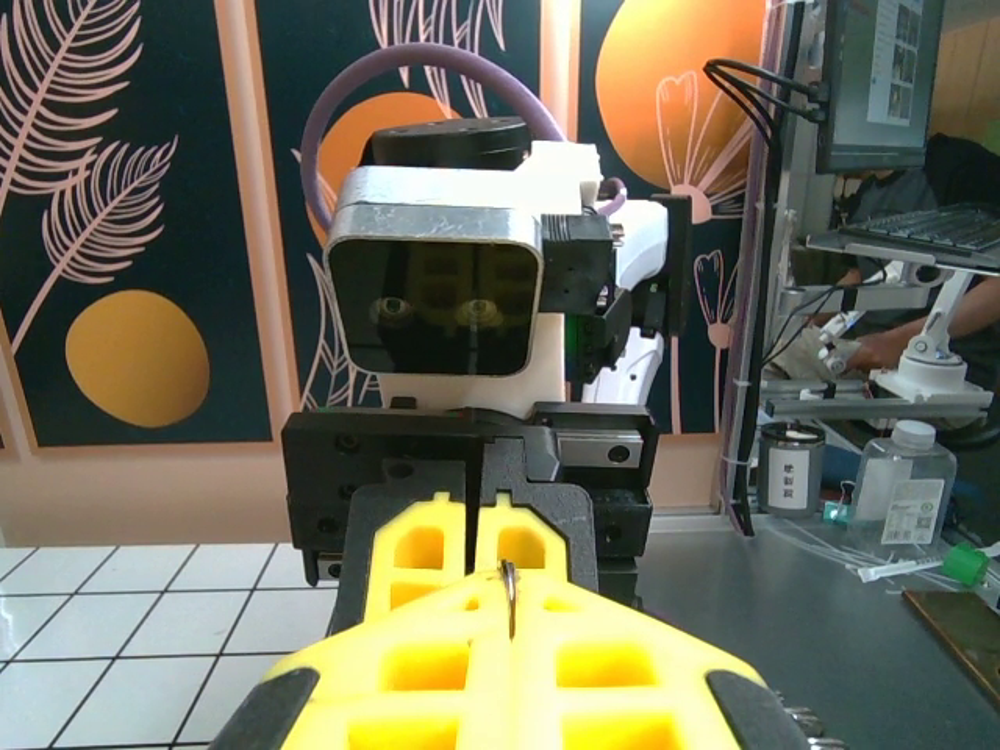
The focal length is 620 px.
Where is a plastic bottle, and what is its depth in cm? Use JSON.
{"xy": [903, 472], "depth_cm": 72.7}
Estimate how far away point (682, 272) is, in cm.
49.3
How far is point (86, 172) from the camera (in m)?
0.703
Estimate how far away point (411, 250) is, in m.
0.117
